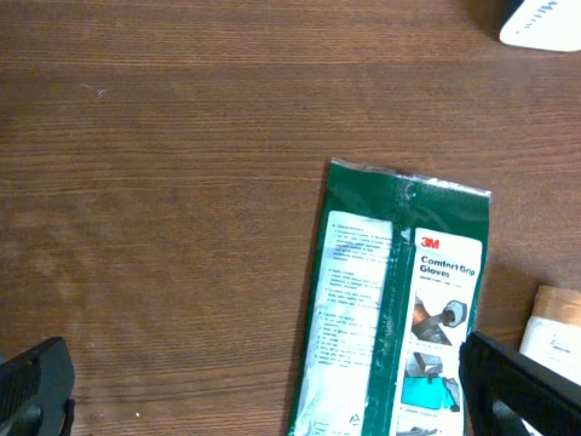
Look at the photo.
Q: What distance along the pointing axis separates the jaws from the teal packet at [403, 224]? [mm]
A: ~212 mm.
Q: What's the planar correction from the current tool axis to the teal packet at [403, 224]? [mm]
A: Right: 109 mm and down: 72 mm.
